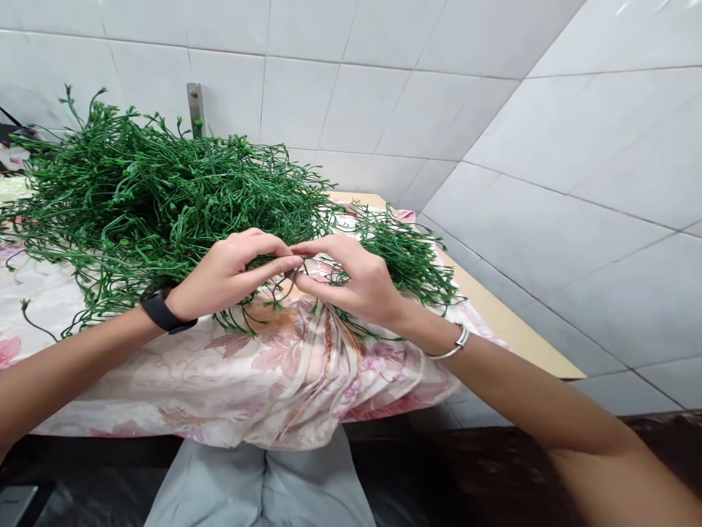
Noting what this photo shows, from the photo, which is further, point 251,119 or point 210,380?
point 251,119

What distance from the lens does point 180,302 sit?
0.460ft

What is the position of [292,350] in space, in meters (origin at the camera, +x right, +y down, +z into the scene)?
(-0.056, 0.114, 0.223)

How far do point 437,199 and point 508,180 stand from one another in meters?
0.184

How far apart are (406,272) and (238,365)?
0.238 metres

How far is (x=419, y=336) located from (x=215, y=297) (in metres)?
0.174

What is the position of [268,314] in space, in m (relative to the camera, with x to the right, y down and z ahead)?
(-0.090, 0.077, 0.247)

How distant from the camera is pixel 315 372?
0.220m

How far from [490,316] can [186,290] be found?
37.7 centimetres

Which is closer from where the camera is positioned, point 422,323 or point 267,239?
point 267,239

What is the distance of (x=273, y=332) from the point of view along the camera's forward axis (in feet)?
0.759

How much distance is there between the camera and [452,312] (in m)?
0.354

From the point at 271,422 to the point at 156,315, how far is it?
262 millimetres

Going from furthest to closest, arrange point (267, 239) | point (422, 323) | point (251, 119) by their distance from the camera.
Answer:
point (251, 119) → point (422, 323) → point (267, 239)

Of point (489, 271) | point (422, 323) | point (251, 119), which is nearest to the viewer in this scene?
point (422, 323)

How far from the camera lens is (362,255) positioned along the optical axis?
199 mm

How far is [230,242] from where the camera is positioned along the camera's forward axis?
159 mm

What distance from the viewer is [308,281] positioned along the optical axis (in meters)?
0.198

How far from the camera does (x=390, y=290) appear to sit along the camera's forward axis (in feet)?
0.718

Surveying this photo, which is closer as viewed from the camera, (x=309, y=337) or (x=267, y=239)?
(x=267, y=239)

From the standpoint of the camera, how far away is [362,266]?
0.194 m

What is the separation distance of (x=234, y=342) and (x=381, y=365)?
0.144 meters

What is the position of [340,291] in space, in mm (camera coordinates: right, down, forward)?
(-10, 31, 201)
